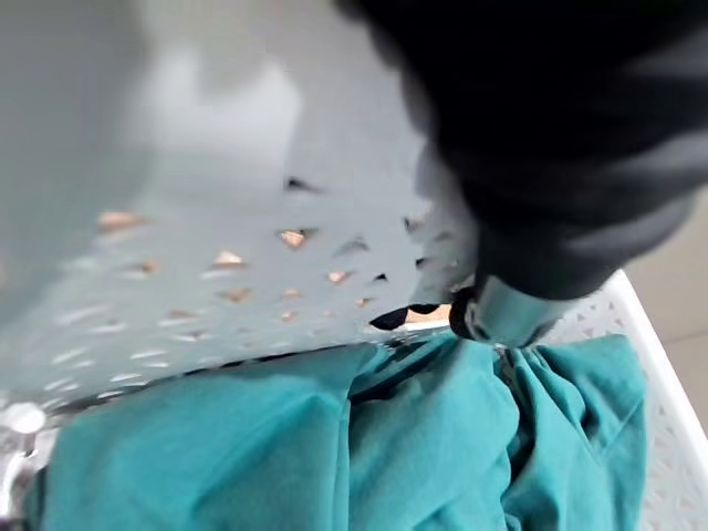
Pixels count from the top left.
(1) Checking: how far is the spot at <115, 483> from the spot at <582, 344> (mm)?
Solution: 192 millimetres.
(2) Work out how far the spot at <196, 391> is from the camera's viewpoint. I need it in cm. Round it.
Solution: 11 centimetres.
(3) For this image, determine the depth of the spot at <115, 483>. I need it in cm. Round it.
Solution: 10 centimetres.
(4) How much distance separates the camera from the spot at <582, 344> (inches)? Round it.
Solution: 6 inches.
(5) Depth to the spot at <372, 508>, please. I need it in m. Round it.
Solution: 0.10 metres.
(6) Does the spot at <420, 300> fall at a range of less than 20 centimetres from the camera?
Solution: Yep.
